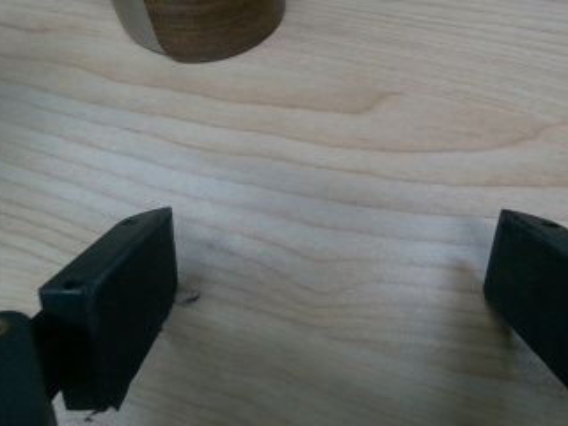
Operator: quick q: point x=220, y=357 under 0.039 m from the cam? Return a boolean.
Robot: False
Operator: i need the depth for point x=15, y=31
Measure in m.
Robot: 0.153 m.
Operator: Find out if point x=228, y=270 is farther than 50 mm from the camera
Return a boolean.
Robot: True
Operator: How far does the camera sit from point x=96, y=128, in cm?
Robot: 12.9 cm.
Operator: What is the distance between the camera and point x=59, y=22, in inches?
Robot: 6.1 in.
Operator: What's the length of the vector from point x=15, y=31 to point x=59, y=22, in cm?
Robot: 1.7 cm.
